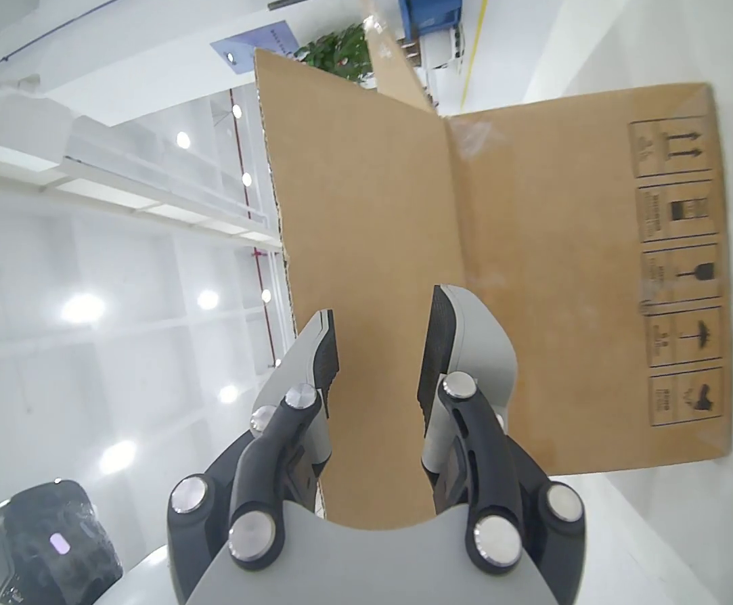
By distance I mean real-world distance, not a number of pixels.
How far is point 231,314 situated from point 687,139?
6.40 meters

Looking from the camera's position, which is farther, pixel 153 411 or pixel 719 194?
pixel 153 411

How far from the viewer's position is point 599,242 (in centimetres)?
21.0

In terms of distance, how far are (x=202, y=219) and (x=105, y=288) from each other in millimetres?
1617

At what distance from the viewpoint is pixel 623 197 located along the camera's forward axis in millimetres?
202

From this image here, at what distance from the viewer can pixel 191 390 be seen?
16.761 ft

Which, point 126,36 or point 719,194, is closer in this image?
point 719,194

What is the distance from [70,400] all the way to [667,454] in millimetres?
4978

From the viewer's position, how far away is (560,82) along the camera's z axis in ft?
1.17

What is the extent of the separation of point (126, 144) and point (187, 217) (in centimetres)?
122.3

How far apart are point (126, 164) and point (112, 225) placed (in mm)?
876

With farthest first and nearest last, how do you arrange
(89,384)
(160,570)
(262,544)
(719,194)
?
(89,384) > (160,570) > (719,194) > (262,544)

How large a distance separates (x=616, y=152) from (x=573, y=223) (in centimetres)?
5.2

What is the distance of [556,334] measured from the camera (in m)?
0.23

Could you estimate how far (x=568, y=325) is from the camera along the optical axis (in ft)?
0.73

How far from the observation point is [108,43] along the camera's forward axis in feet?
9.16

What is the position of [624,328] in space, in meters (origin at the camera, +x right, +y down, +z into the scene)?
(0.173, 0.020, 0.213)

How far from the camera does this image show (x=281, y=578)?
6.9 centimetres

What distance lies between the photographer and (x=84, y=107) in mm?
3296

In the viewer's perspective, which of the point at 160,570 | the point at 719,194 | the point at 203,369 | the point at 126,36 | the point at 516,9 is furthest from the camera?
the point at 203,369

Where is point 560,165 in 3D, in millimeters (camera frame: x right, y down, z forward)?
(129, -89, 210)

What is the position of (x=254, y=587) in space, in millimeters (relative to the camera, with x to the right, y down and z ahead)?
(-23, 58, 68)

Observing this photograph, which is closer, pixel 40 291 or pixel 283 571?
pixel 283 571
